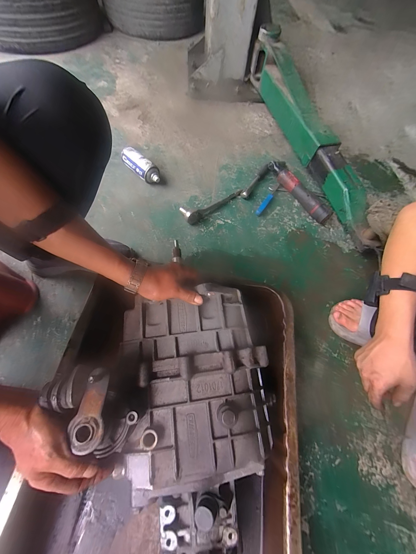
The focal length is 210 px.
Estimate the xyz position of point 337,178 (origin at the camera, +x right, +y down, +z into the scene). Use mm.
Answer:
(397, -303, 639)

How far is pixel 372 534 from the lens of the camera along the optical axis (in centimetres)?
38.7

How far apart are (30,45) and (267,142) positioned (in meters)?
1.151

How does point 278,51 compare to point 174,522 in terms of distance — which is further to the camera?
point 278,51

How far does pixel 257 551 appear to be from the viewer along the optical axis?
0.377m

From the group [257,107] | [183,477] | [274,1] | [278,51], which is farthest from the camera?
[274,1]

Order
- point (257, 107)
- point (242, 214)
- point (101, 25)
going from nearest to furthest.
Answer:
point (242, 214) < point (257, 107) < point (101, 25)

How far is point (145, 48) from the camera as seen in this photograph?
106.3 cm

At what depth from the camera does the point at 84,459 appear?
233mm

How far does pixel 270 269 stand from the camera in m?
0.612

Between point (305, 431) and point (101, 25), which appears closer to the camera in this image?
point (305, 431)

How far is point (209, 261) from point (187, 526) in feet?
1.713

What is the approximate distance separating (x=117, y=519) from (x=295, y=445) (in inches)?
13.61

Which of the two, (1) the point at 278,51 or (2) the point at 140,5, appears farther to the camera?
(2) the point at 140,5

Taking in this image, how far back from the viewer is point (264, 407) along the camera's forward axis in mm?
350

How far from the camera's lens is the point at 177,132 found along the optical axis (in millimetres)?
845

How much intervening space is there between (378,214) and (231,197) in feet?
1.360

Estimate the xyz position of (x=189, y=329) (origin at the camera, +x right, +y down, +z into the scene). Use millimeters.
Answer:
(-32, 91, 361)

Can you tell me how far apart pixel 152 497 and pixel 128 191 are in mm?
765

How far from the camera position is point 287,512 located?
1.035ft

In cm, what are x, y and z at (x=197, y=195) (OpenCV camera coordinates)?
(-3.5, -28.2, 71.8)

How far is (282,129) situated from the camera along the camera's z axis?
0.878 meters

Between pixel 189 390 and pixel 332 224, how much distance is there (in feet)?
2.223
